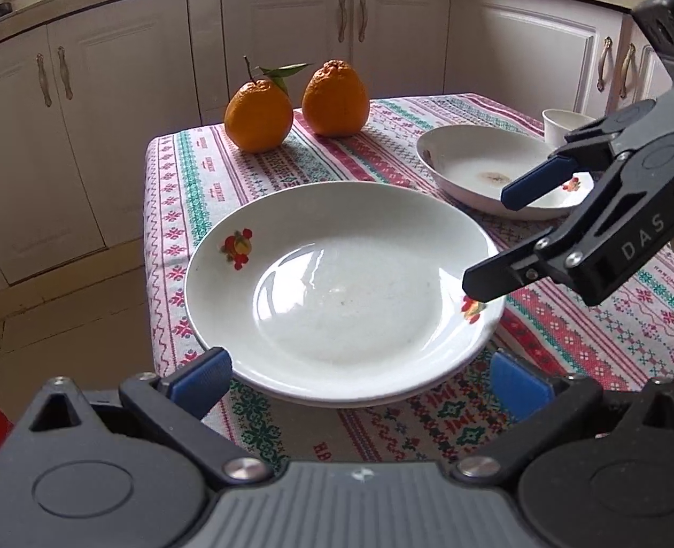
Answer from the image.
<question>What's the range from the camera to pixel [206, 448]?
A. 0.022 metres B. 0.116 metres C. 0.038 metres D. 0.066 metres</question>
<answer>D</answer>
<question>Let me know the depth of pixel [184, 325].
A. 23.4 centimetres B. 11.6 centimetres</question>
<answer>A</answer>
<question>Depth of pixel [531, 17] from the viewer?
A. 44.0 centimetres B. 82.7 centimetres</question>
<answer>B</answer>
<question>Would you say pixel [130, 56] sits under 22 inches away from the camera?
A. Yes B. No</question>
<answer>B</answer>
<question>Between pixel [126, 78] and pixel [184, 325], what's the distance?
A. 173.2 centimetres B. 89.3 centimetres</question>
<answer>B</answer>
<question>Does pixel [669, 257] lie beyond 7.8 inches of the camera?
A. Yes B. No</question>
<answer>A</answer>
